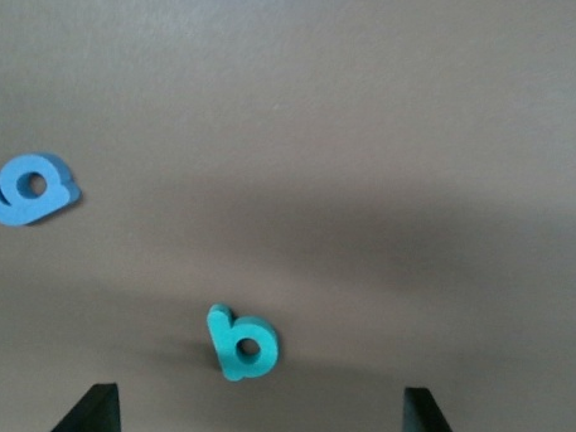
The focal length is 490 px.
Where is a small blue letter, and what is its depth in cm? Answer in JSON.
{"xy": [28, 192], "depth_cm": 18.7}
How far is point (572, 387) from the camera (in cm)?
20.9
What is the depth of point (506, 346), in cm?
20.5
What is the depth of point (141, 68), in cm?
18.1
